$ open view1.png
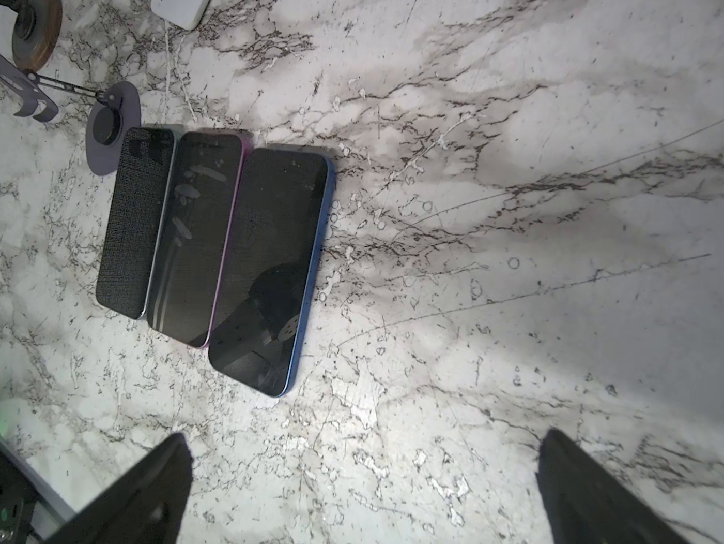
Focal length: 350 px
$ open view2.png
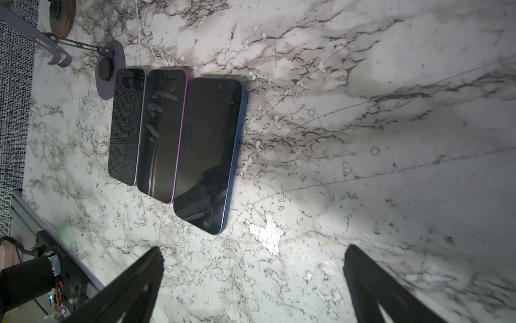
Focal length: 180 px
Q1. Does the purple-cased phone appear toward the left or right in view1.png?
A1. left

